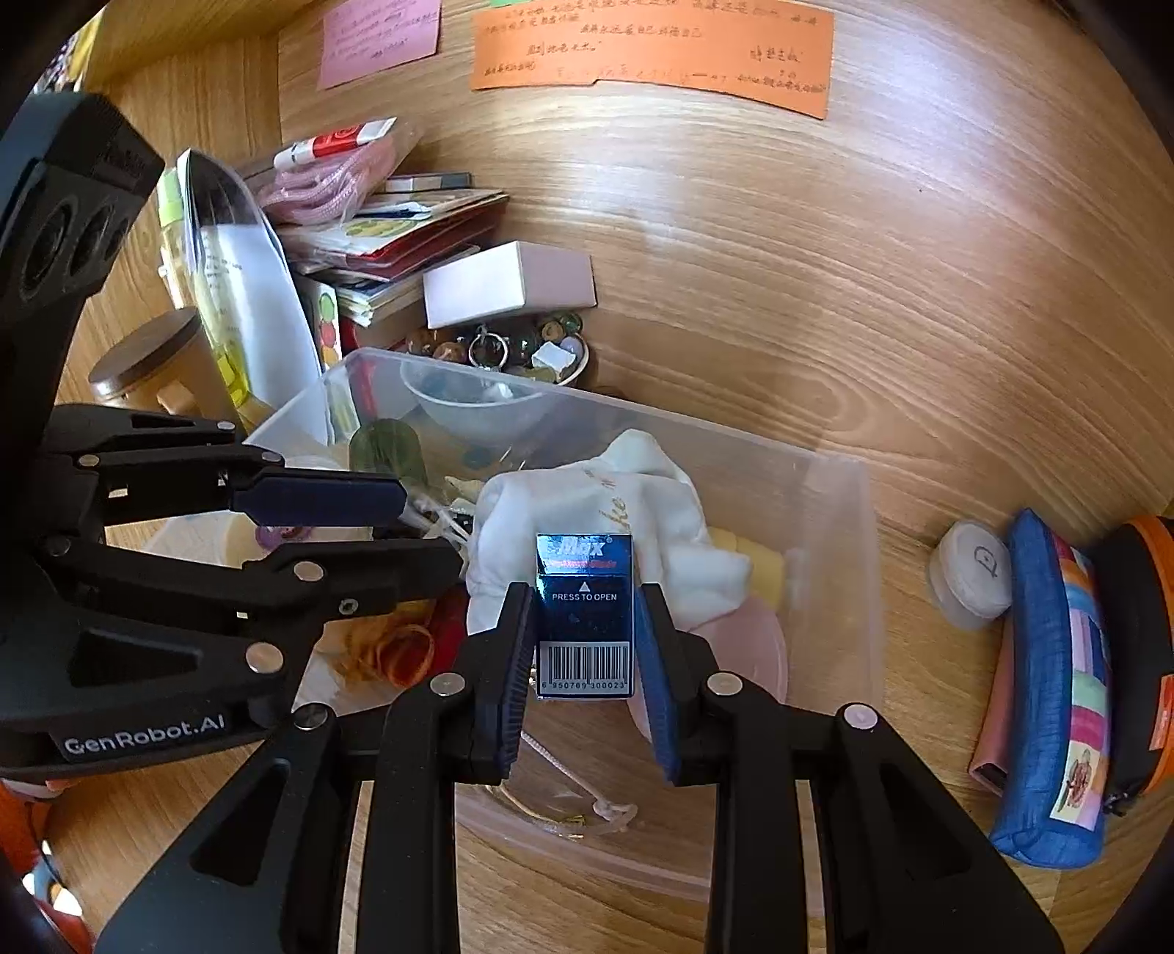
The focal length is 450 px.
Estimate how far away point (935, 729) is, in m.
0.146
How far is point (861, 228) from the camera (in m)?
0.160
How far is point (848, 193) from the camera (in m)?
0.152
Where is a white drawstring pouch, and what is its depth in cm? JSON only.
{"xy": [633, 492], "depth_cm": 14.7}
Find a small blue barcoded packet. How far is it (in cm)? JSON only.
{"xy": [585, 571], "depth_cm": 12.2}
